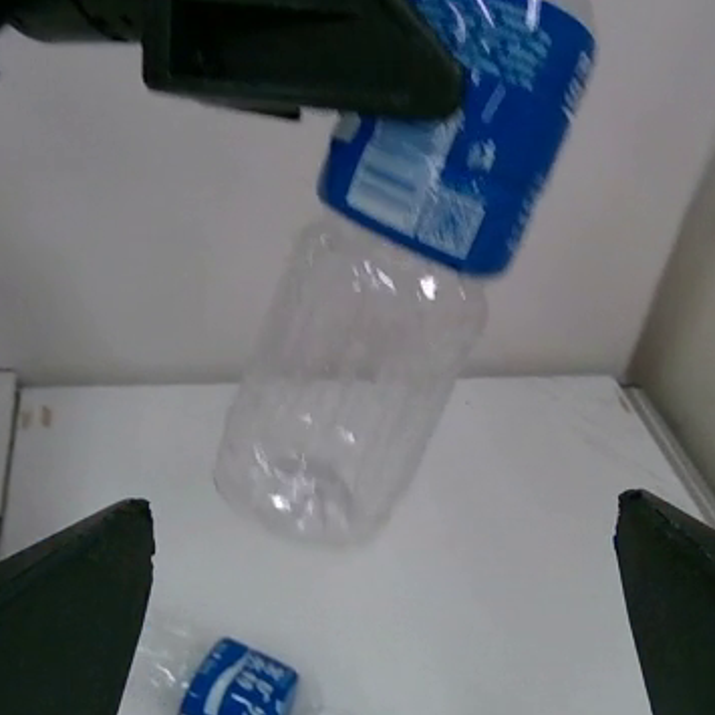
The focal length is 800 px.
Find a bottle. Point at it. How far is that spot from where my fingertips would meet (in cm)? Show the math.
Where the fingertips would meet: at (384, 513), depth: about 14.9 cm
Bottle: at (504, 13), depth: about 19.9 cm
Ahead = object depth - fingertip depth = 19.9 - 14.9 = 5.0 cm
Right of the fingertips: about 2.8 cm
Down from the fingertips: about -11.9 cm
Straight-line distance = sqrt(ahead^2 + right^2 + down^2) = sqrt(5.0^2 + 2.8^2 + (-11.9)^2) = 13.2 cm
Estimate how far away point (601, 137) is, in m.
0.84
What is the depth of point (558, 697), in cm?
67.0
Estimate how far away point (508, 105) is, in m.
0.20
